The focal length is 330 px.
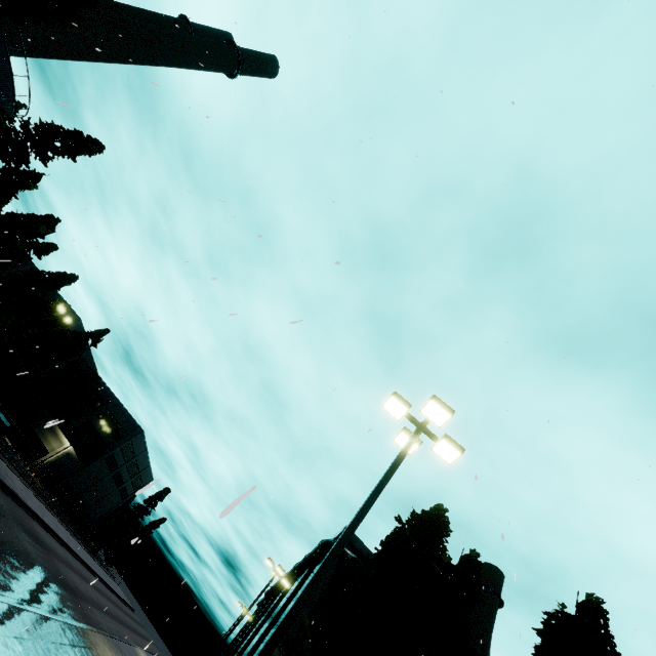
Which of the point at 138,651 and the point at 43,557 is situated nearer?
the point at 43,557

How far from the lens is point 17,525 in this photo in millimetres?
20672

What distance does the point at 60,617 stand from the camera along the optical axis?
1527 cm

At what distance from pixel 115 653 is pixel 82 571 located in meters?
18.4

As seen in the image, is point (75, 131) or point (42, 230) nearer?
point (75, 131)

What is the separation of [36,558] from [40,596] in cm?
555

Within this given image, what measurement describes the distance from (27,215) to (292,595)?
57006mm

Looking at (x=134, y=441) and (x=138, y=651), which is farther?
(x=134, y=441)

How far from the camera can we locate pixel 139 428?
61.1 metres

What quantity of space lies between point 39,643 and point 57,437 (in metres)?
49.8

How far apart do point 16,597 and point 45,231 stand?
162 feet

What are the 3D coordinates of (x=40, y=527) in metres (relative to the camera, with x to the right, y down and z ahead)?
(-24.50, 16.99, 27.95)

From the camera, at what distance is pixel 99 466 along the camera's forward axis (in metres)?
58.0

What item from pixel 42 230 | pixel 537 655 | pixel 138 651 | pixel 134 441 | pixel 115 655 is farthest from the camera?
pixel 134 441

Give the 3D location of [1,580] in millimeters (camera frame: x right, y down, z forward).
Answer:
(-12387, 9587, 12445)

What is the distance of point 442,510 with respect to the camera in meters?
19.8

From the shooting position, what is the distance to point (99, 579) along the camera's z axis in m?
46.1

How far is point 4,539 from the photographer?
16109 millimetres

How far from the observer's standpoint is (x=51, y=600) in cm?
1725

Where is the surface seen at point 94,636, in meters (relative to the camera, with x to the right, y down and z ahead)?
(-13.99, 18.47, 19.67)

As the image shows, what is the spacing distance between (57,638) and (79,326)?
5483cm

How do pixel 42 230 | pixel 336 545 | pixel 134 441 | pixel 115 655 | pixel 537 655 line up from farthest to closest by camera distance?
pixel 134 441, pixel 42 230, pixel 115 655, pixel 537 655, pixel 336 545

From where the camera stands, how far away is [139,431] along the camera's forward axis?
60875 millimetres
